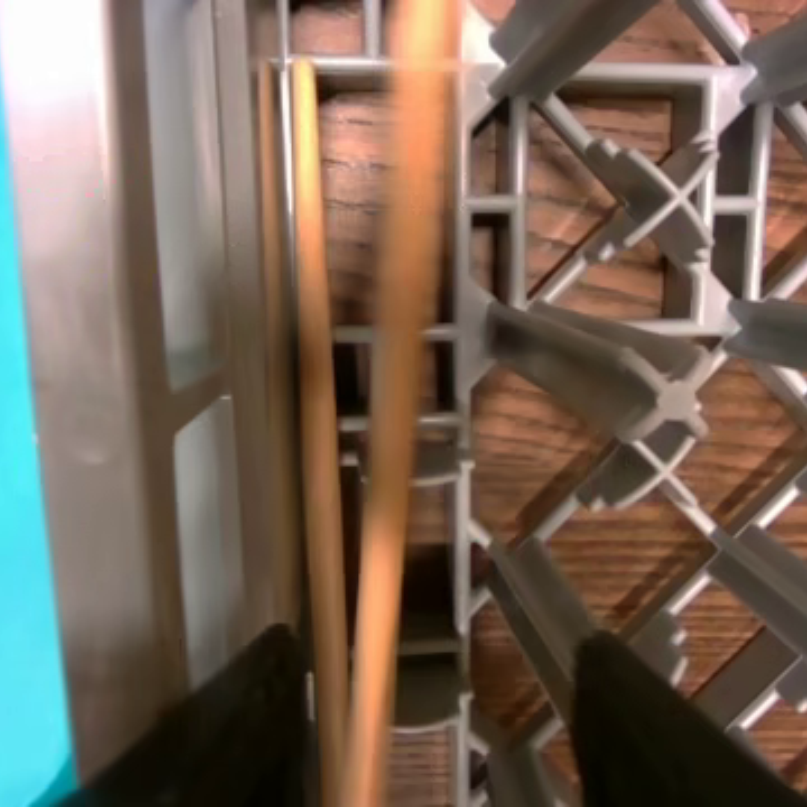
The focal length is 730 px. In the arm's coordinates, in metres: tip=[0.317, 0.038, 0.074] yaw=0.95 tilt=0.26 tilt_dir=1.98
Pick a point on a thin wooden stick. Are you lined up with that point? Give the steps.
Thin wooden stick: at (411, 142)
Where the gripper would land: (392, 481)
Error right in the picture ≈ 0.004 m
Error up in the picture ≈ 0.075 m
Picture right, in the arm's axes = (cos(yaw), sin(yaw)) = (cos(0.95), sin(0.95)) = (0.582, 0.813)
Picture up, in the arm's axes = (-sin(yaw), cos(yaw)) = (-0.813, 0.582)
Move = error right × picture right + error up × picture up = 0.004 × (0.582, 0.813) + 0.075 × (-0.813, 0.582) = (-0.059, 0.047) m
Target = tip + move = (0.317, 0.038) + (-0.059, 0.047) = (0.258, 0.085) m
Length of the move = √((-0.059)² + 0.047²) = 0.075 m
Lined up (within 0.02 m)? 0.075 ≥ 0.02, so no
